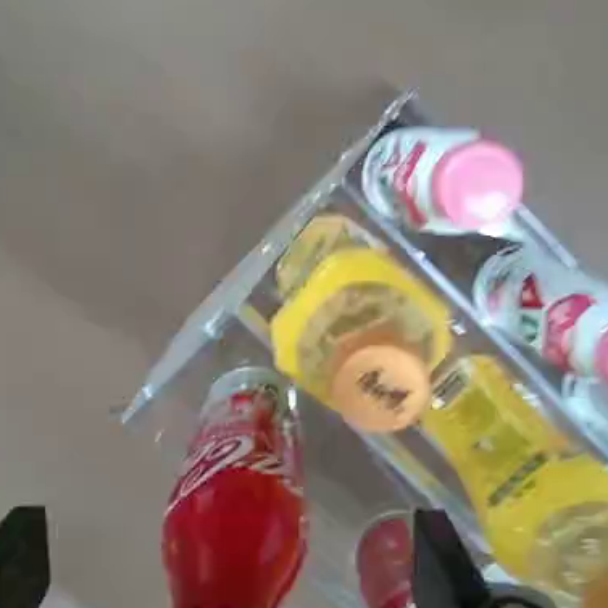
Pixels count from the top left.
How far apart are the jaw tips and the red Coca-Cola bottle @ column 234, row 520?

Roughly 1.1 cm

